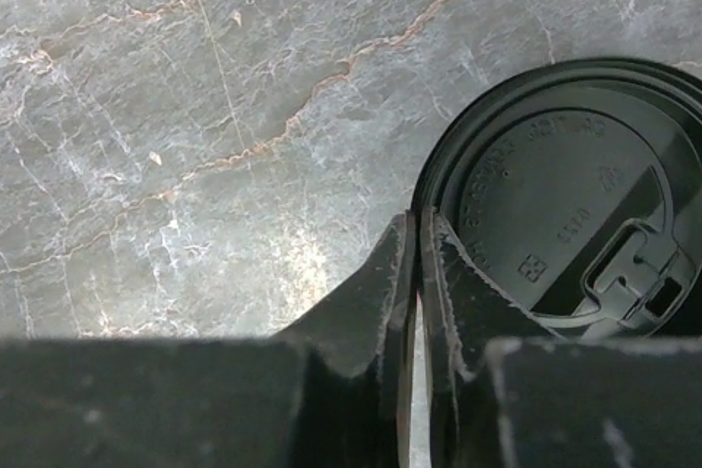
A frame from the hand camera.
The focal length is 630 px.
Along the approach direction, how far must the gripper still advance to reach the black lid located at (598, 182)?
3.7 cm
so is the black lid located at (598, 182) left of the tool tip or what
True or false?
false
